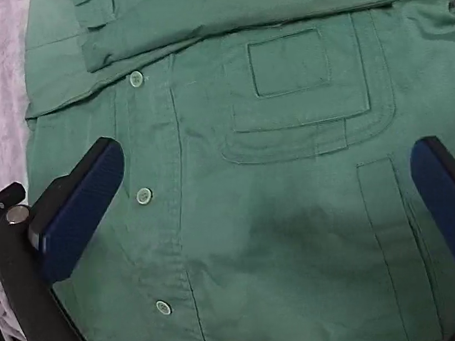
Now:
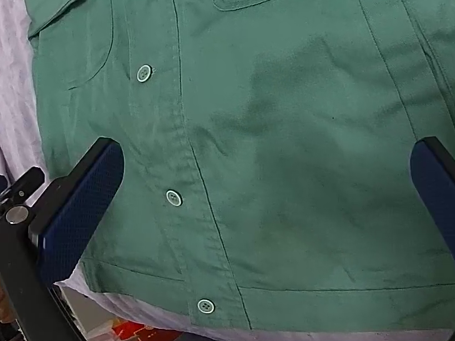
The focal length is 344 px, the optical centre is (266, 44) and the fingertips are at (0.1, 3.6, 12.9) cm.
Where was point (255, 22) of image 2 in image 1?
[257, 179]
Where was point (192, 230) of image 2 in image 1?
[178, 336]
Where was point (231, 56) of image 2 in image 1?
[232, 204]
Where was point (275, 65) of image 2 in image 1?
[273, 224]
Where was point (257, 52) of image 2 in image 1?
[257, 208]
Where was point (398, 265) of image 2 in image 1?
out of view
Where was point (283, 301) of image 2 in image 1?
out of view
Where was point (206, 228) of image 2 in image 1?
[192, 337]
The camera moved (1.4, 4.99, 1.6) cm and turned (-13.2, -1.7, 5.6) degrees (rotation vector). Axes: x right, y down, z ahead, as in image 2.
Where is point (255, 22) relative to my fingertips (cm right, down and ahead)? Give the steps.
Same point in image 1: (257, 179)
Lens distortion: too large to triangulate
Estimated depth ≈ 21.2 cm
Right of the camera = (x - centre x) * depth / focal length = (255 - 266) * 21.2 / 344 = -0.7 cm
Down from the camera = (y - centre y) * depth / focal length = (22 - 44) * 21.2 / 344 = -1.4 cm
Offset = (right, down, depth) - fingertips = (-0.7, -1.4, 21.2) - (0.1, 3.6, 12.9) = (-0.8, -5.0, 8.3) cm
Between the fingers? no
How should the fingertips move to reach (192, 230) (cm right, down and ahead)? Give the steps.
Same point in image 1: (178, 336)
Lens distortion: too large to triangulate
Estimated depth ≈ 23.3 cm
Right of the camera ≈ -5.7 cm
Down from the camera ≈ 14.4 cm
Offset = (right, down, depth) - fingertips = (-5.7, 14.4, 23.3) - (0.1, 3.6, 12.9) = (-5.8, 10.8, 10.4) cm
Between the fingers? no
